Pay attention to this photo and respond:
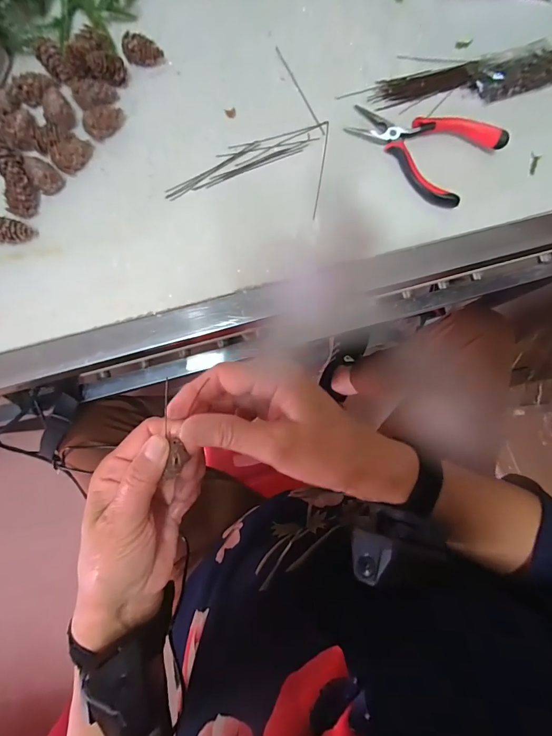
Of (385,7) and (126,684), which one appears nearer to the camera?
(126,684)

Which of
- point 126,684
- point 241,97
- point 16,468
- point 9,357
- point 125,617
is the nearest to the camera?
point 126,684

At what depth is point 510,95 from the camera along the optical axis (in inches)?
14.32

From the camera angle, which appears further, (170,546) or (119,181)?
(119,181)

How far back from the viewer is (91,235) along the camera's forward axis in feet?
1.08

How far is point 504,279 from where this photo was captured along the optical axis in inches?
22.96

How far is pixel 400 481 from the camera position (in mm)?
224

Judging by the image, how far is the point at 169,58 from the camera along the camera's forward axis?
1.157 ft

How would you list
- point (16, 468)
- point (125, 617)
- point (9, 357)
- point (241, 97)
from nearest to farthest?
1. point (125, 617)
2. point (9, 357)
3. point (241, 97)
4. point (16, 468)

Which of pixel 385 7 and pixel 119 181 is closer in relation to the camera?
pixel 119 181

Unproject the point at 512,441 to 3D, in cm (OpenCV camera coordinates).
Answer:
(50.3, 15.8, 78.5)

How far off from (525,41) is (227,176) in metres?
0.33

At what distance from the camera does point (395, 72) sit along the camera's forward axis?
1.191 ft

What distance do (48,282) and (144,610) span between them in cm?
27.3

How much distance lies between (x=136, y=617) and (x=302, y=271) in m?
0.30

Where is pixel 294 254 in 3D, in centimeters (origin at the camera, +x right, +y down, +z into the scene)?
(1.7, -10.6, 34.3)

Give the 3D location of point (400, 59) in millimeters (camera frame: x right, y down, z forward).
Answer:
(123, -305, 364)

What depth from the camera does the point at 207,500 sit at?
0.48m

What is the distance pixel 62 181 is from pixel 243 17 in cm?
23.8

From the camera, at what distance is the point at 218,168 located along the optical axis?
0.35m

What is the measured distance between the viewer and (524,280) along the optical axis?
58.6 centimetres

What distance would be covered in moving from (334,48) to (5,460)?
49.82 inches

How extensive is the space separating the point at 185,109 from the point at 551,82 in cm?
36.1
